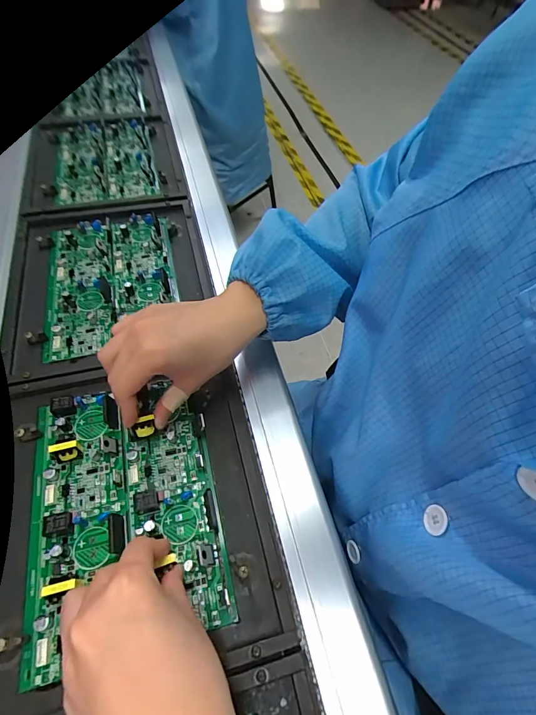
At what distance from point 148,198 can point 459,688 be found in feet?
2.038

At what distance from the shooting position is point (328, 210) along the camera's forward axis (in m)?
0.400

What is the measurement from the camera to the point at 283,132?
2.240m

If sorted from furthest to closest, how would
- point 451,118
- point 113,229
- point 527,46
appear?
point 113,229 → point 451,118 → point 527,46

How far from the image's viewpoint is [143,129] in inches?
25.21

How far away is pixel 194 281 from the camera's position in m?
0.470

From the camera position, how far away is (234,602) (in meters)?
0.287

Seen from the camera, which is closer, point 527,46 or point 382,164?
point 527,46

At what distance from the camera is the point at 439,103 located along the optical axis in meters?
0.252

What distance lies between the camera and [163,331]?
29.5 cm

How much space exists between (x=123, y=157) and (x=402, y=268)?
529 mm

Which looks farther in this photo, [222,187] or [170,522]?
[222,187]

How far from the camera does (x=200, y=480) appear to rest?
0.334m

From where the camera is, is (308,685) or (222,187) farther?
(222,187)

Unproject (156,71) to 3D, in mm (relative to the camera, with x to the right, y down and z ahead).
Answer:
(-234, -599, 774)

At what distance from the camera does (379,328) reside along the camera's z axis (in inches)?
12.34

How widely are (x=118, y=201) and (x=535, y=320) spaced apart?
538 mm

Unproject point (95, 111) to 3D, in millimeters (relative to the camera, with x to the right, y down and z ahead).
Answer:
(-319, -454, 684)

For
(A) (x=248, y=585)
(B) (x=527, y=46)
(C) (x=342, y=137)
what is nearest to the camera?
(B) (x=527, y=46)

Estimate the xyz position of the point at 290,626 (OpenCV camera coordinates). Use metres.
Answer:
(0.016, 0.198, 0.272)

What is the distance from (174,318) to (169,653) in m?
0.221

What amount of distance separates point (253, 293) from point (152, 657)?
0.256m

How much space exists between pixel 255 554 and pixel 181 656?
0.122 metres
